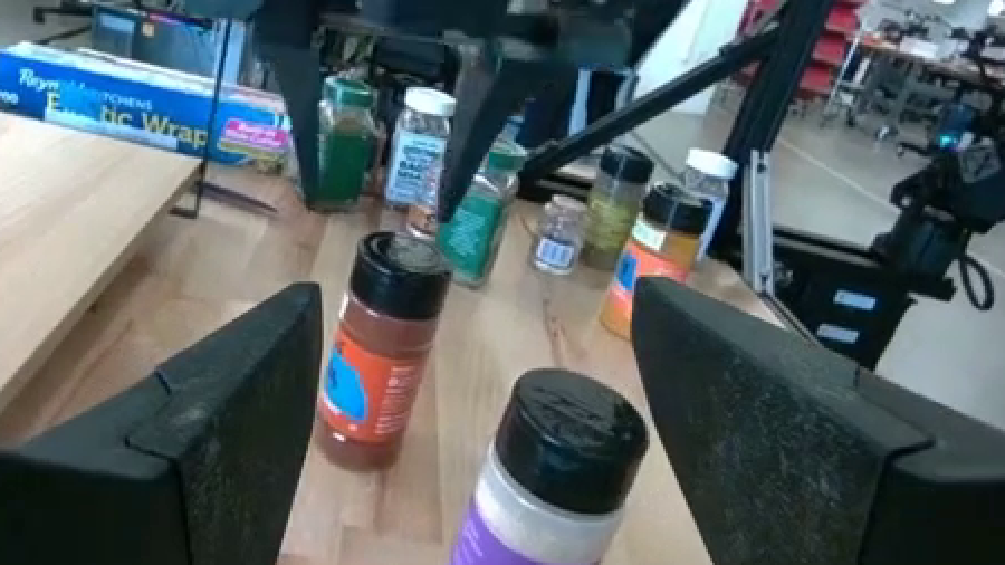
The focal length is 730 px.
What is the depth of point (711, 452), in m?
0.083
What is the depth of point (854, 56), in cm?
419.7
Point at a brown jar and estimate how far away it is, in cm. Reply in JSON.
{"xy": [391, 309], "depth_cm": 30.9}
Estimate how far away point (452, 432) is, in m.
0.383
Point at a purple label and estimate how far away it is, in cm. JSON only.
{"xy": [485, 548], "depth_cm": 22.5}
